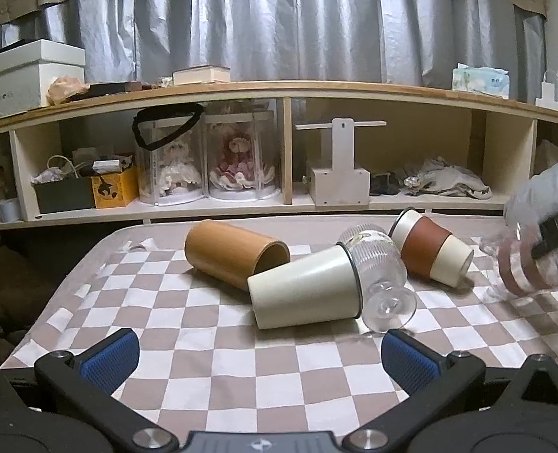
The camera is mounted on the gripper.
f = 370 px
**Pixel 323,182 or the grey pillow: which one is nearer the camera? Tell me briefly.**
I don't see a grey pillow.

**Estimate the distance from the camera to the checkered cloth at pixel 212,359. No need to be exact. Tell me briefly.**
That's 33 cm.

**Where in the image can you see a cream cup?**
306,293

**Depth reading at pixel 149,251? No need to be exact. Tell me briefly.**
The camera is 54 cm from pixel 149,251.

